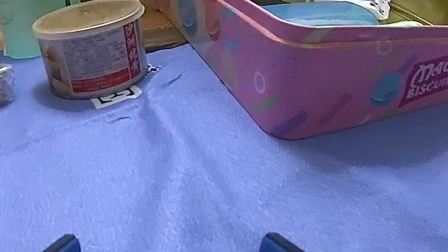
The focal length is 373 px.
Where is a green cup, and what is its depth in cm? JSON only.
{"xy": [32, 4], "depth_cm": 32.9}
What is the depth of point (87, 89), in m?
0.259
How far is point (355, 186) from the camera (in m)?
0.178
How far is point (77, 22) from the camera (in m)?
0.246
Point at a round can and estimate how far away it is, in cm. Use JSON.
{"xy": [92, 47], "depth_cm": 24.1}
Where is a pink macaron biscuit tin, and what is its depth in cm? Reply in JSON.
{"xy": [355, 72], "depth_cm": 18.7}
